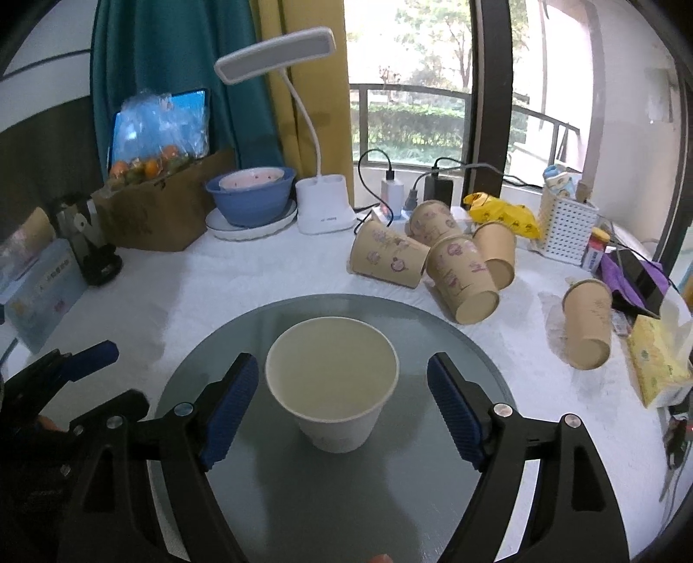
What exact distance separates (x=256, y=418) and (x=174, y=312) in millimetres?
185

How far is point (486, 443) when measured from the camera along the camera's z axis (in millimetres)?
61

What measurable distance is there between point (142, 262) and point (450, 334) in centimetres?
48.9

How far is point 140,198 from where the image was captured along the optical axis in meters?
0.332

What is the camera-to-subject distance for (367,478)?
0.147 m

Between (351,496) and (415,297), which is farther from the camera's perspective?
(415,297)

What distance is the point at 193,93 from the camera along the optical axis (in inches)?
15.51

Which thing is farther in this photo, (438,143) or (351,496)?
(438,143)

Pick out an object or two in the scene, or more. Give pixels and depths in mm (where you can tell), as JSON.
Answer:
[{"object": "tissue pack", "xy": [658, 364]}, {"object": "round grey glass disc", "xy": [433, 498]}, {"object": "white basket", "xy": [568, 225], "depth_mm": 319}, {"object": "white paper cup", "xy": [331, 386]}, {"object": "white desk lamp", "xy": [323, 208], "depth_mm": 451}]

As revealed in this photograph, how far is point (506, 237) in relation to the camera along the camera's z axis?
12.07 inches

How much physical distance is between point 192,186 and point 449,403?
1.588ft

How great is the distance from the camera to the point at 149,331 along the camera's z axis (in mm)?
255

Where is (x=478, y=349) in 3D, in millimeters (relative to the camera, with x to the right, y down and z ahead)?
(133, 65, 233)

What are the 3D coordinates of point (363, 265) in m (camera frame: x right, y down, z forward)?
(0.024, -0.022, 0.312)

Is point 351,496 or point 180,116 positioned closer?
point 351,496

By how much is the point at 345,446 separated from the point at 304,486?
4.4 cm

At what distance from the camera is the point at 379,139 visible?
1.707 metres

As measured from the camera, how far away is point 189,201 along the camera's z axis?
394mm
